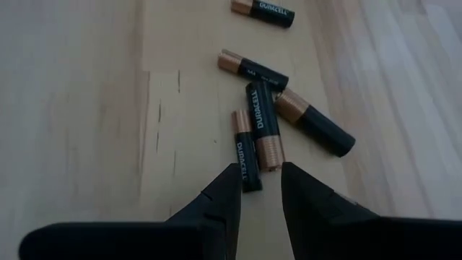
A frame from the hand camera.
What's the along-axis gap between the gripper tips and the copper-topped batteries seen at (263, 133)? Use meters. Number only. 0.014
